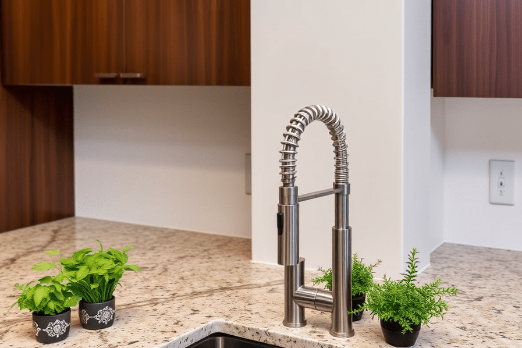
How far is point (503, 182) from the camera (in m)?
1.864
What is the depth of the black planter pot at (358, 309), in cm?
131.8
